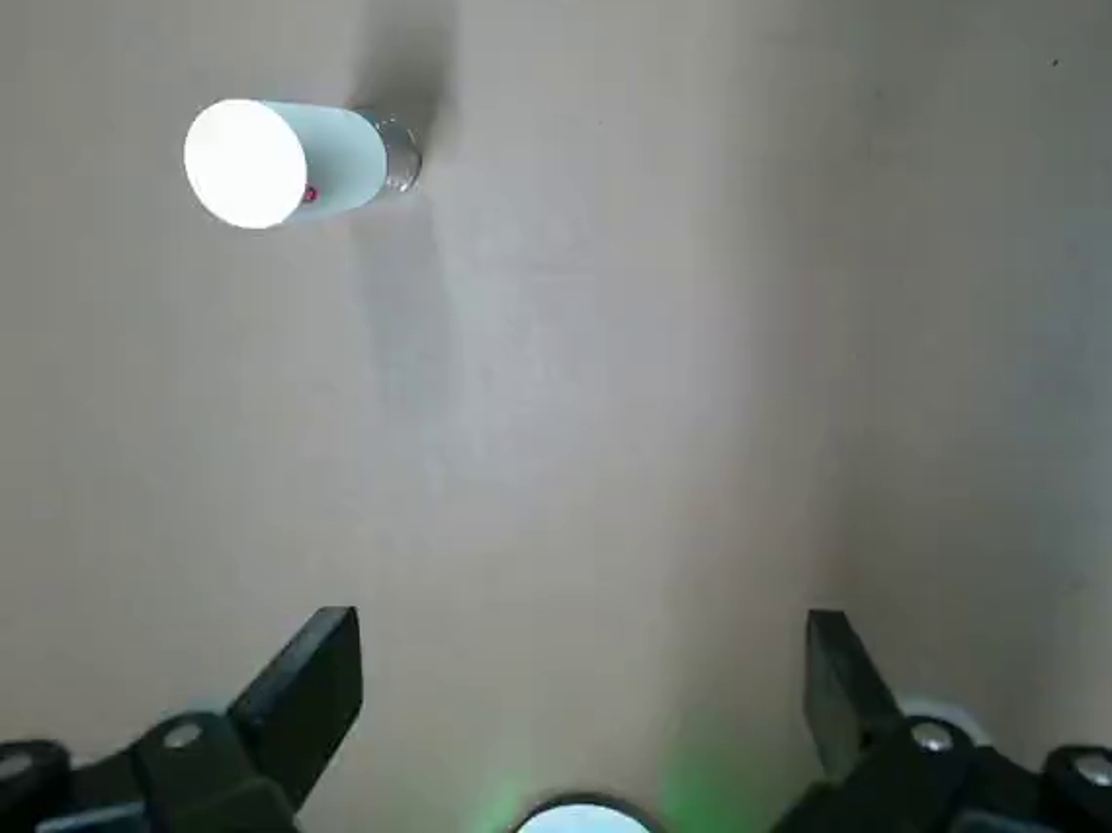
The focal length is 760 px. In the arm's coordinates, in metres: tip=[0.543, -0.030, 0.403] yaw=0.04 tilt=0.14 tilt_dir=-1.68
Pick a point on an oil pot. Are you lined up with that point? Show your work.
Oil pot: pixel (294, 165)
Spot straight below the gripper: (638, 296)
Error right in the image ≈ -0.158 m
Error up in the image ≈ 0.092 m
Image right, in the arm's axes = (cos(yaw), sin(yaw)) = (cos(0.04), sin(0.04)) = (0.999, 0.040)
Image up, in the arm's axes = (-sin(yaw), cos(yaw)) = (-0.040, 0.999)
Move = error right × image right + error up × image up = -0.158 × (0.999, 0.040) + 0.092 × (-0.040, 0.999) = (-0.162, 0.086) m
New position = tip + move = (0.543, -0.030) + (-0.162, 0.086) = (0.381, 0.056) m
Distance to move = √((-0.162)² + 0.086²) = 0.183 m
Lined up (within 0.02 m)? 0.183 ≥ 0.02, so no
